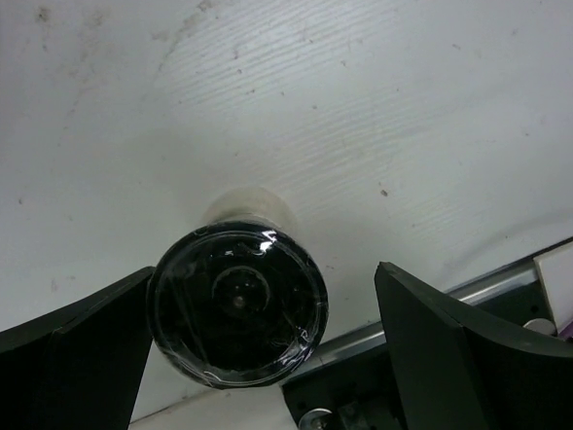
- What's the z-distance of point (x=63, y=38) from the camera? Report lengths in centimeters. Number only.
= 23.1
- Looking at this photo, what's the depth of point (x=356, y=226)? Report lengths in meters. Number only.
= 0.264
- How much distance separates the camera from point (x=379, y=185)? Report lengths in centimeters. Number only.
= 26.1
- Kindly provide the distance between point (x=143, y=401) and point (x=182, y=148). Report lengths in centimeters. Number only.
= 18.7
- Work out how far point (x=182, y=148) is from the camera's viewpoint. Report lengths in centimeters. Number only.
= 24.7
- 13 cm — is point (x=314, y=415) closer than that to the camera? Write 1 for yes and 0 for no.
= 0
